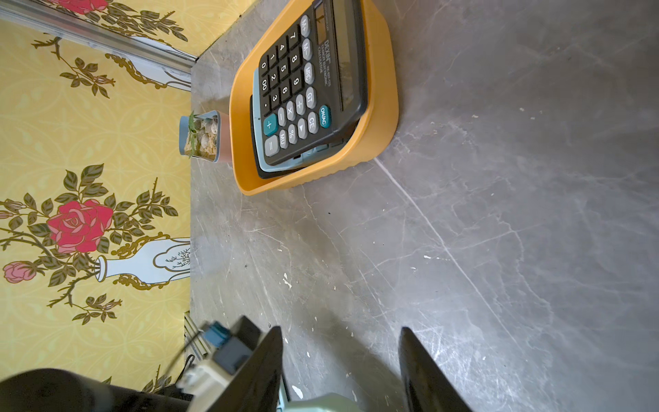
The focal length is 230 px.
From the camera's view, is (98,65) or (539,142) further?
(98,65)

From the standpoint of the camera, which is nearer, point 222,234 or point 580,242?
point 580,242

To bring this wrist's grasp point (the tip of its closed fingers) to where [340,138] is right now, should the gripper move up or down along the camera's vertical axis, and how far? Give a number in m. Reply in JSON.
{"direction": "up", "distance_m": 0.106}

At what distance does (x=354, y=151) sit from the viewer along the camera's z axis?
0.645 feet

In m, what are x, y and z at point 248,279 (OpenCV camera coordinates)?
(-0.171, 0.132, 0.454)

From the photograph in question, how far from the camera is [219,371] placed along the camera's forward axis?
0.644 feet

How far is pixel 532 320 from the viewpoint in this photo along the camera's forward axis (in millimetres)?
161

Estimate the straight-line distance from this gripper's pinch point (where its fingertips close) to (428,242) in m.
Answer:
0.14

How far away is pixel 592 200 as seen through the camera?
0.14 meters

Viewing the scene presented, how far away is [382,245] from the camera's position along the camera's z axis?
0.24 m

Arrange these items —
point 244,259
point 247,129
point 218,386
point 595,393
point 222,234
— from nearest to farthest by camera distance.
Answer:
point 595,393, point 218,386, point 247,129, point 244,259, point 222,234

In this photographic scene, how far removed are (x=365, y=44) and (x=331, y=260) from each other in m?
0.22

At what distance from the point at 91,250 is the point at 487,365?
86.9 centimetres

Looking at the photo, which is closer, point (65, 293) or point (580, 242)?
point (580, 242)

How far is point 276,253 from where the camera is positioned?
0.39 meters

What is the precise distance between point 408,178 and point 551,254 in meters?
0.12

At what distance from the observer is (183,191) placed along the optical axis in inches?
29.31

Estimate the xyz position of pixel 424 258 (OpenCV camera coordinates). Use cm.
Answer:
(8.1, 4.4, 21.4)

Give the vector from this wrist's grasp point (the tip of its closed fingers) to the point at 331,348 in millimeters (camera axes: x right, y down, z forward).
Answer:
(-6, 118, 201)

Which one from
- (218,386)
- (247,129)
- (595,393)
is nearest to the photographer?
(595,393)

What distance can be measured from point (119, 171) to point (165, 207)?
0.14 m

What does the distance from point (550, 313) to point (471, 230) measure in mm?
68

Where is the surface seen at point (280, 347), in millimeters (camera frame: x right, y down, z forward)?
(-22, 53, 93)

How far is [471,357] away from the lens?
0.613ft

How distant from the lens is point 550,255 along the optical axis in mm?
155

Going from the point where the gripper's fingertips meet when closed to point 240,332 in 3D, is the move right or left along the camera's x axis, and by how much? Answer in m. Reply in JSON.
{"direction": "left", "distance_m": 0.088}

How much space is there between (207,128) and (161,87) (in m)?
0.33
